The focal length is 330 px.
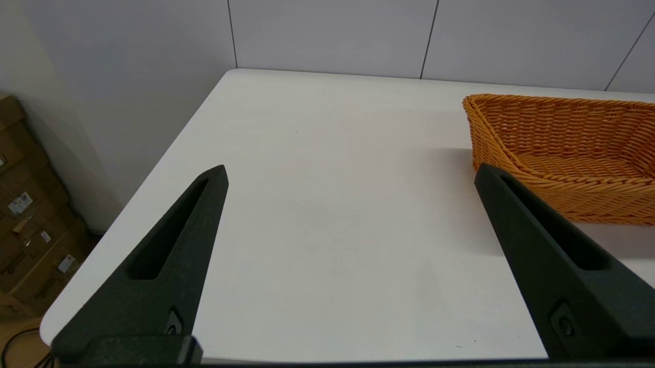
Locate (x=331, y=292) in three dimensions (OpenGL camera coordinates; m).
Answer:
(-0.001, -0.098, -0.310)

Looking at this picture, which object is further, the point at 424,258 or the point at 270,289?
the point at 424,258

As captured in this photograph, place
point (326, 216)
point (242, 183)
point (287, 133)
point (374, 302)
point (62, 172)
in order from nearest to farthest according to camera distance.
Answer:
point (374, 302), point (326, 216), point (242, 183), point (287, 133), point (62, 172)

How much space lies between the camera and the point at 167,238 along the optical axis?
88 mm

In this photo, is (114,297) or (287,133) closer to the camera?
(114,297)

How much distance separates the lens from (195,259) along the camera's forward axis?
0.09 m

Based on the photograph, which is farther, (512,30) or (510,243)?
(512,30)

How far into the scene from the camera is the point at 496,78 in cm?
73.3

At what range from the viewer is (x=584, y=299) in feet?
0.24

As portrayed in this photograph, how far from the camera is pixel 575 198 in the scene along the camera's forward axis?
35.6 cm

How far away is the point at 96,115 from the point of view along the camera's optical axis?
32.02 inches

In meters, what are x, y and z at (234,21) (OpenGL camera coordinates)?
(-0.198, 0.336, -0.659)

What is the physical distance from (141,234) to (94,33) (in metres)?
0.59

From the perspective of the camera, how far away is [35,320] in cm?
99.9

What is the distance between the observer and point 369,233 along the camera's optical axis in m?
0.37

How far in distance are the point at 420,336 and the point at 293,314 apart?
0.367 feet

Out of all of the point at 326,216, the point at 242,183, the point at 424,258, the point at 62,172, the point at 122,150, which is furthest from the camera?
the point at 62,172

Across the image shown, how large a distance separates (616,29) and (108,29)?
104.0cm

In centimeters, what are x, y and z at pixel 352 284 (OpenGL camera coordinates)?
(2.0, -9.3, -31.9)

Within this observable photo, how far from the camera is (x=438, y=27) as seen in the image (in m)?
0.66

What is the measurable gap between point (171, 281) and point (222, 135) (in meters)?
0.46

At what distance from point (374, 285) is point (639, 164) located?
484mm

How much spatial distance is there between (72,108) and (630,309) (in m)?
1.14
